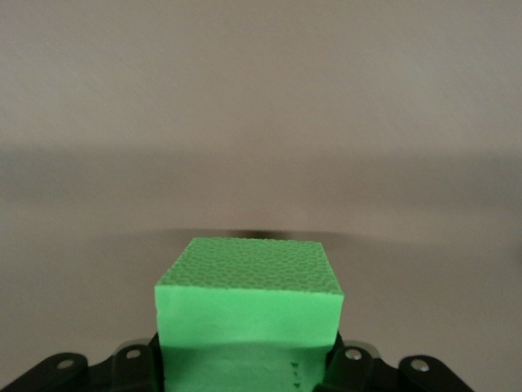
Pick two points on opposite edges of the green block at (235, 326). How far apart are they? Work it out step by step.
Actual span ~ 5.9 cm
Edges: (158, 326), (337, 326)
Span in pixels = 337 - 158 = 179 px
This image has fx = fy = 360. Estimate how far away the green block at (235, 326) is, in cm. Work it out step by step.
Depth = focal length * actual span / span in pixels = 360 * 5.9 / 179 = 11.9 cm
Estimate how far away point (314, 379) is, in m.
0.121
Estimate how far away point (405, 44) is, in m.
0.182
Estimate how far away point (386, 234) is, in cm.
20.3
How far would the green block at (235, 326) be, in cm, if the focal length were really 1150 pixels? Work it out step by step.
Depth = focal length * actual span / span in pixels = 1150 * 5.9 / 179 = 37.9 cm
